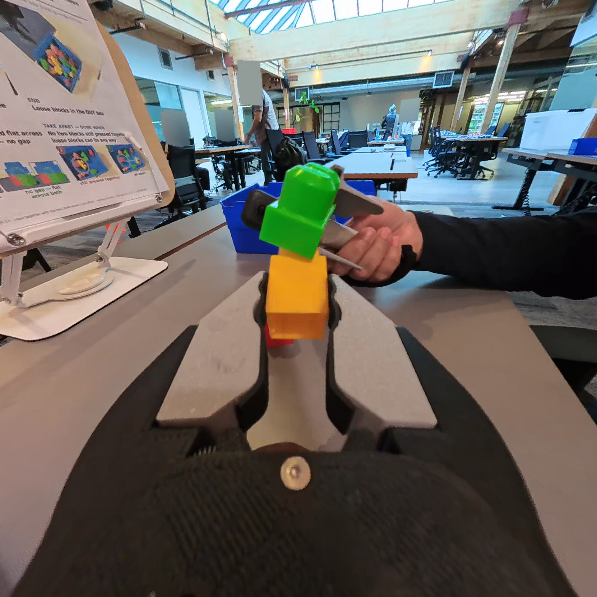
Q1. How much extra depth does the printed instruction sheet at (64, 106) have over the orange block at (296, 297) in cm? Just the number.
A1. 16.6

Q2. Say which is nearer to the lens: the green block at (298, 210) or the white stand at (74, 284).
A2. green block

Q3. Of the grey table at (155, 336) and the spot at pixel (264, 255), is the latter farther from the camera? Write 1 for yes and 0 for no.
A3. 1

Q4. From the viewpoint of this shot, is the spot at pixel (276, 313) under 30 cm away? Write 1 for yes and 0 for no.
A4. 1

